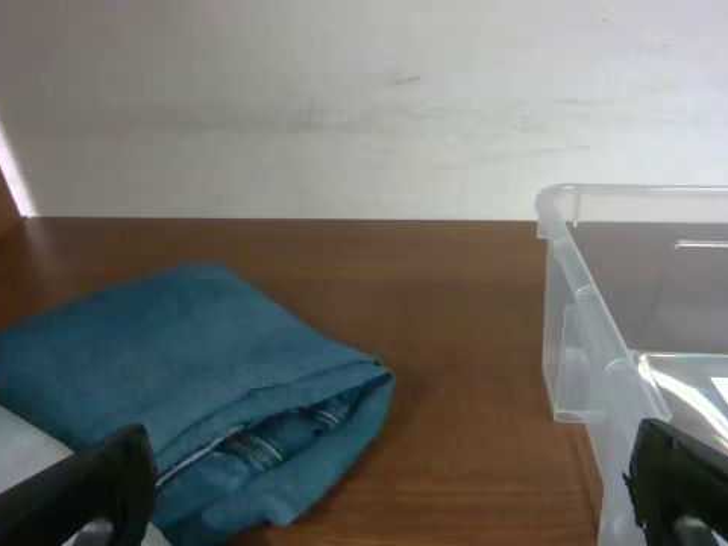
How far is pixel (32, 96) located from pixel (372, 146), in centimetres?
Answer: Approximately 43 centimetres.
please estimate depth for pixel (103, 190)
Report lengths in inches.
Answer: Approximately 27 inches.
